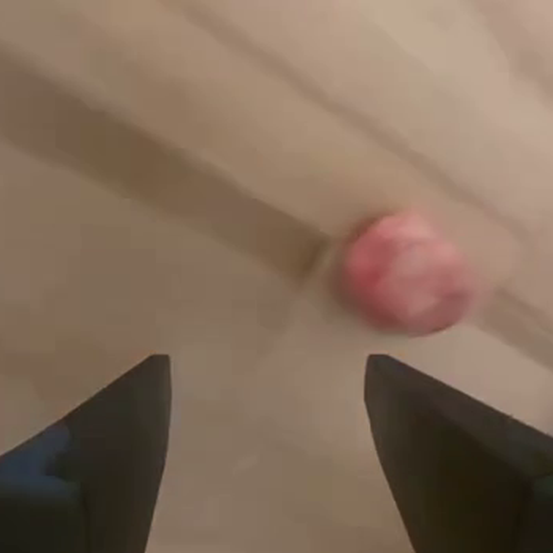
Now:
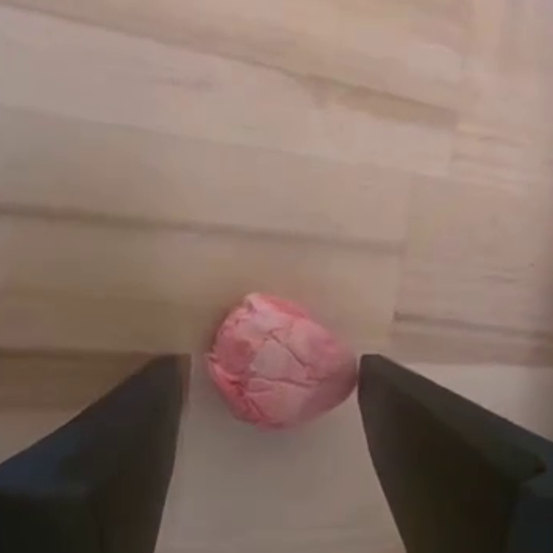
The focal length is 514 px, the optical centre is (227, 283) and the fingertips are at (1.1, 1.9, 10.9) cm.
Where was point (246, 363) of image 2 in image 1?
[387, 259]
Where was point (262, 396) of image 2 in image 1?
[392, 290]
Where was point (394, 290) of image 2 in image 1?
[511, 266]
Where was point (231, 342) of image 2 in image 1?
[380, 237]
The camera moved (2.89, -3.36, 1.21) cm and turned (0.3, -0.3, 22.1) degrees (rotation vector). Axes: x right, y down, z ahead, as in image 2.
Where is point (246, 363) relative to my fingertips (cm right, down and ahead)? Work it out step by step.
Same point in image 1: (387, 259)
Lens distortion: small
Corrected for the turn = (387, 259) rotated by (-0.3, 0.3, -22.1) degrees = (369, 203)
Disparity in y = 203 - 363 = -160 px
Pixels from centre = 203 - 283 = -80 px
Depth = (focal length * move down - pixels from centre * move ahead) / disparity = (514 * (-3.36) - (-80) * 1.21) / (-160) = (-1727.04 - (-96.8)) / (-160) = -1630.24 / (-160) = 10.2 cm
Right of the camera = (x - centre x) * depth / focal length = (246 - 227) * 10.2 / 514 = 0.4 cm
Down from the camera = (y - centre y) * depth / focal length = (363 - 283) * 10.2 / 514 = 1.6 cm
From the fingertips = (right, down, depth) - fingertips = (0.4, 1.6, 10.2) - (1.1, 1.9, 10.9) = (-0.7, -0.3, -0.7) cm
Would closing now pinch that exact spot? yes
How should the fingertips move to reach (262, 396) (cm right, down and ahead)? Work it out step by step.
Same point in image 1: (392, 290)
Lens distortion: small
Corrected for the turn = (392, 290) rotated by (-0.3, 0.3, -22.1) degrees = (386, 229)
Disparity in y = 229 - 396 = -167 px
Pixels from centre = 229 - 283 = -54 px
Depth = (focal length * move down - pixels from centre * move ahead) / disparity = (514 * (-3.36) - (-54) * 1.21) / (-167) = (-1727.04 - (-65.34)) / (-167) = -1661.7 / (-167) = 10.0 cm
Right of the camera = (x - centre x) * depth / focal length = (262 - 227) * 10.0 / 514 = 0.7 cm
Down from the camera = (y - centre y) * depth / focal length = (396 - 283) * 10.0 / 514 = 2.2 cm
From the fingertips = (right, down, depth) - fingertips = (0.7, 2.2, 10.0) - (1.1, 1.9, 10.9) = (-0.4, 0.3, -0.9) cm
Would closing now pinch that exact spot? yes
